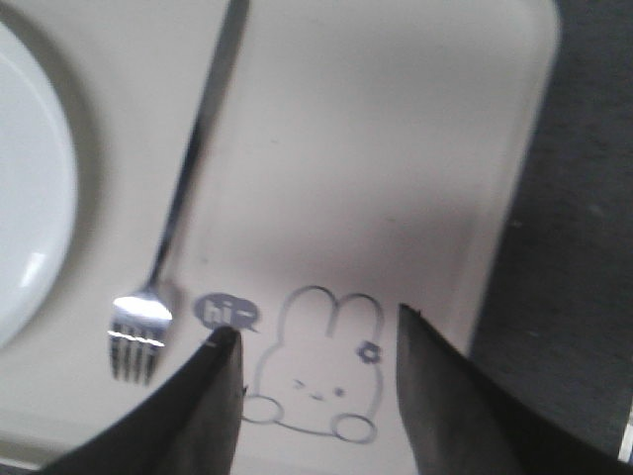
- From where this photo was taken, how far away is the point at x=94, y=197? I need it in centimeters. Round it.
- Depth: 22cm.
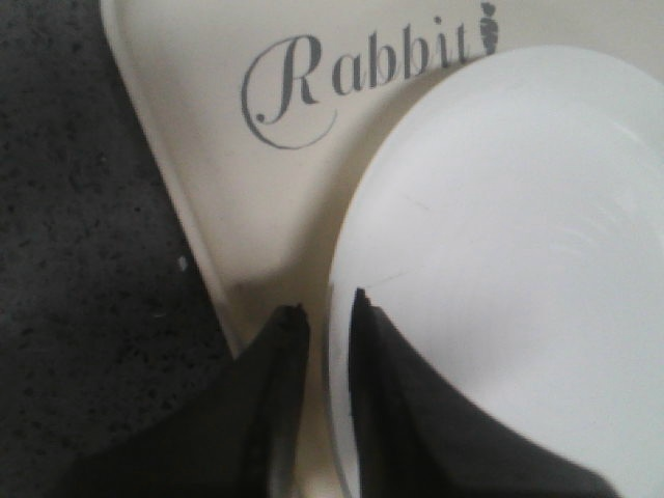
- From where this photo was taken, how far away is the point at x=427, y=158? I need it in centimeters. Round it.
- Depth: 16cm.
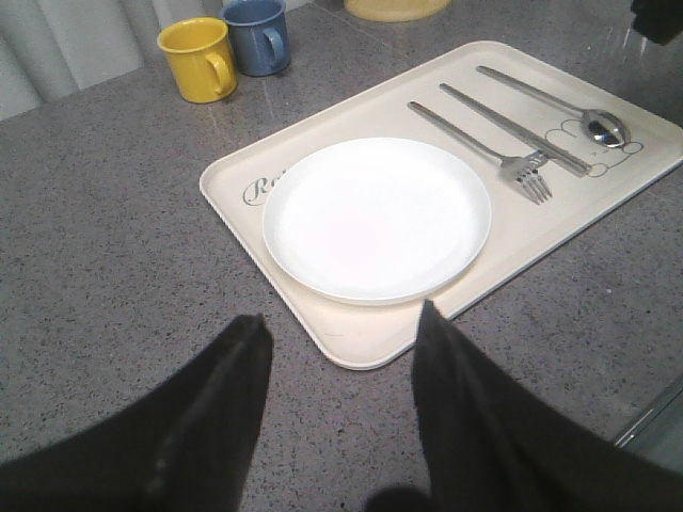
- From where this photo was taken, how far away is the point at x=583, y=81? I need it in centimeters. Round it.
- Depth: 53cm.
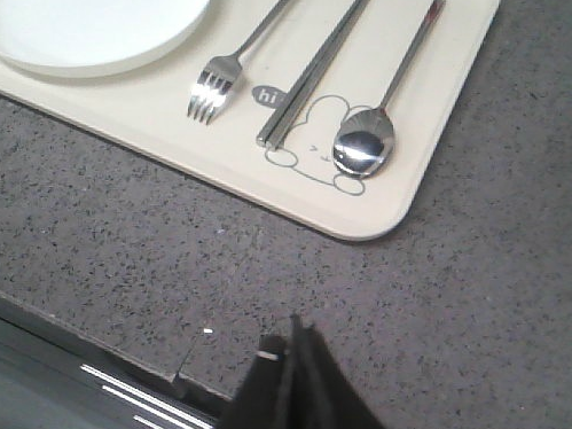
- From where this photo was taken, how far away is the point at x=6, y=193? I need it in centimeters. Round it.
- Depth: 34cm.
